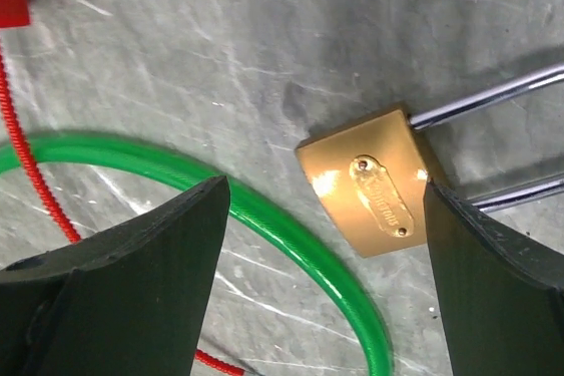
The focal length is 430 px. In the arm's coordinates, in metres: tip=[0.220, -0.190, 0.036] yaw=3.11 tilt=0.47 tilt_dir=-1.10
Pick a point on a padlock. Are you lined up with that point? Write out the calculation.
Padlock: pixel (377, 191)
Going straight down, the gripper lands at: (335, 172)
Gap right in the image: about 0.016 m
Gap up in the image: about -0.005 m
Image right, in the arm's axes = (cos(yaw), sin(yaw)) = (cos(3.11), sin(3.11)) = (-1.000, 0.032)
Image up, in the arm's axes = (-sin(yaw), cos(yaw)) = (-0.032, -1.000)
Move = gap right * image right + gap up * image up = 0.016 * (-1.000, 0.032) + (-0.005) * (-0.032, -1.000) = (-0.016, 0.006) m
Goal = tip + move = (0.220, -0.190) + (-0.016, 0.006) = (0.204, -0.184) m
Distance to move = sqrt((-0.016)^2 + 0.006^2) = 0.017 m
Lined up (within 0.02 m)? 0.017 < 0.02, so yes
